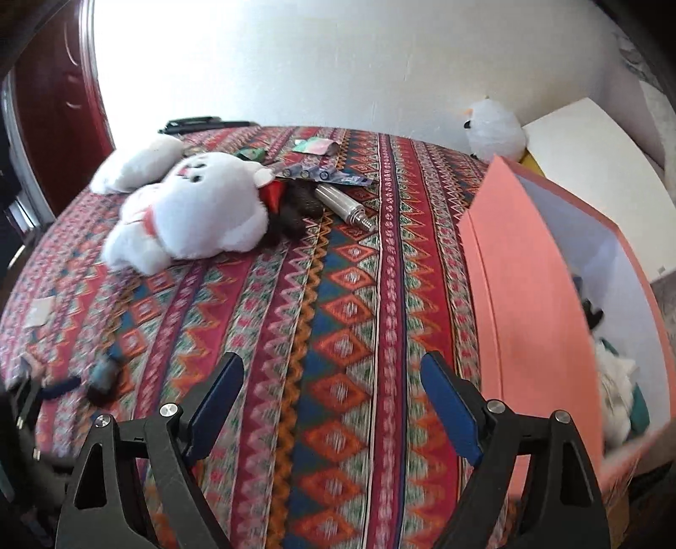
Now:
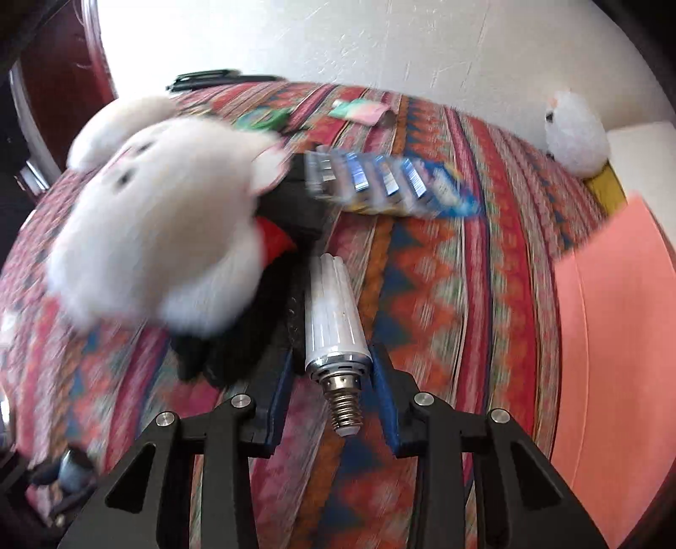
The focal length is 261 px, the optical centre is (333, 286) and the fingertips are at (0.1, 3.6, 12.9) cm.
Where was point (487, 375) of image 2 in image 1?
[402, 280]
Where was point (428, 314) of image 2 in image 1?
[357, 252]
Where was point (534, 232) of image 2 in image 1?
[441, 205]
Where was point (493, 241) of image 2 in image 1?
[403, 213]
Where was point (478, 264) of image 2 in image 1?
[391, 226]
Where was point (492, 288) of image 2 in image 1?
[402, 238]
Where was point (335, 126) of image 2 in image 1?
[297, 157]
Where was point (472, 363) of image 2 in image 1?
[390, 274]
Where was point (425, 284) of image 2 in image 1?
[355, 237]
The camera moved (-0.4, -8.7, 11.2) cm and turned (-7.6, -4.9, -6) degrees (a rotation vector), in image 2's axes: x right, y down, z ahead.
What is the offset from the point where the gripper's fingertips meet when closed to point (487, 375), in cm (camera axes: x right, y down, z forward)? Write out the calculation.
Match in image 1: (402, 280)
Lens distortion: too large to triangulate
Estimated depth ≈ 13.5 cm
Right of the camera ≈ 9.7 cm
Down from the camera ≈ 5.5 cm
Offset = (right, down, depth) - fingertips = (9.7, 5.5, 13.5) - (0.1, 3.6, 12.9) = (9.6, 1.9, 0.6) cm
Between the fingers? no
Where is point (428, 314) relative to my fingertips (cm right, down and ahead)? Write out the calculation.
Match in image 1: (357, 252)
Lens distortion: small
Without the rotation = (357, 252) rotated by (7.6, 4.9, 6) degrees = (386, 219)
Parallax in y = 219 - 314 = -95 px
Pixels from centre = 219 - 286 = -67 px
Depth = (focal length * move down - pixels from centre * move ahead) / parallax = (261 * (-8.7) - (-67) * 11.2) / (-95) = (-2270.7 - (-750.4)) / (-95) = -1520.3 / (-95) = 16.0 cm
Right of the camera ≈ 6.2 cm
Down from the camera ≈ 1.8 cm
Offset = (right, down, depth) - fingertips = (6.2, 1.8, 16.0) - (0.1, 3.6, 12.9) = (6.1, -1.8, 3.1) cm
Between the fingers? no
